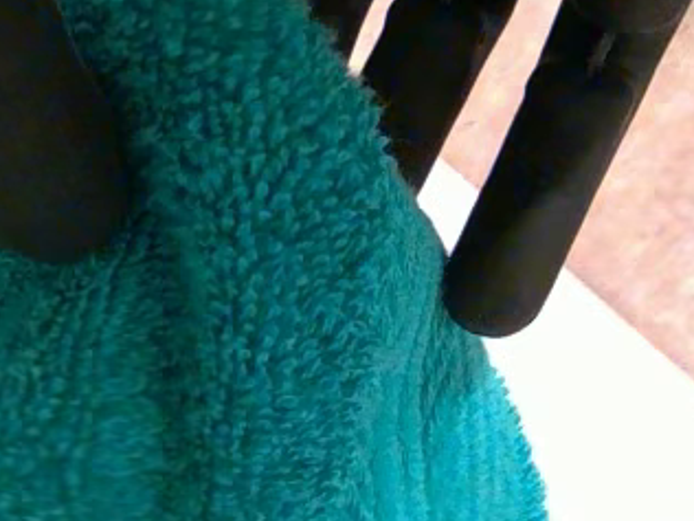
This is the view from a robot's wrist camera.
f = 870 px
**Question:** delta depth the point at column 668, row 119 vs the point at column 600, row 473? I need it in inches. Just the number.
**Answer:** 10.1

**Question:** Give an estimate of the distance between the point at column 477, row 97 and the point at column 565, row 460. I need it in inches. Just the number.
**Answer:** 15.6

**Question:** The point at column 477, row 97: more than 16 inches from the lens or not? Return a boolean.
**Answer:** true

**Question:** I'm trying to figure out if the point at column 464, row 187 or the point at column 565, row 460 is closer to the camera. Which?
**Answer:** point at column 565, row 460

**Question:** Please determine how far apart the point at column 519, row 16 and the point at column 508, row 352 are. I need it in inches. Just the number.
**Answer:** 13.6

**Question:** which one closer to camera, the point at column 508, row 352 or the point at column 519, row 16?
**Answer:** point at column 508, row 352

